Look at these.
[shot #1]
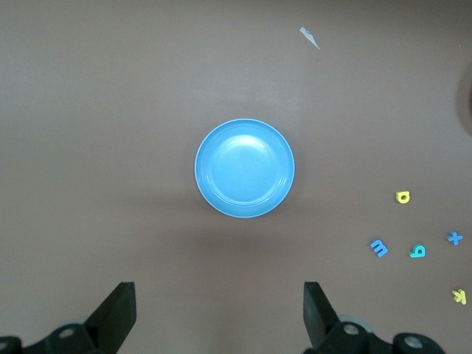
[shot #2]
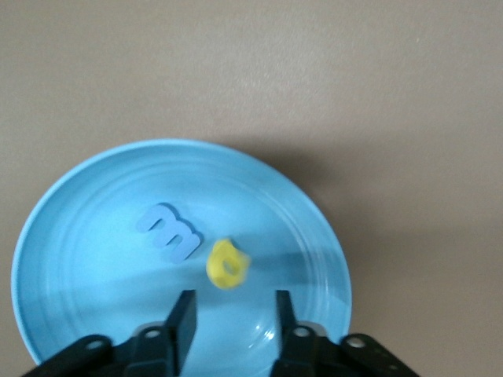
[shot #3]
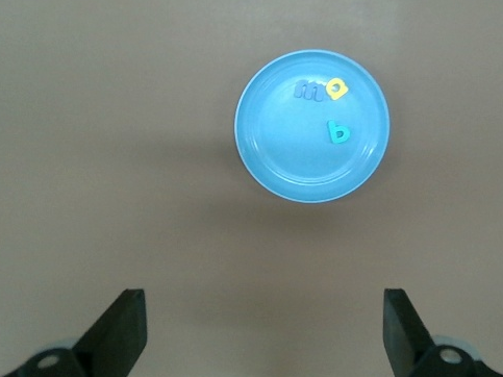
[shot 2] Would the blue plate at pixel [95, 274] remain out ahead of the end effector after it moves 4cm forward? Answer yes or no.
No
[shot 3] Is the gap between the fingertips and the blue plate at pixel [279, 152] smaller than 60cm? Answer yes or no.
Yes
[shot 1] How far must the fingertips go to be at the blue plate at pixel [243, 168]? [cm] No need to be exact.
42cm
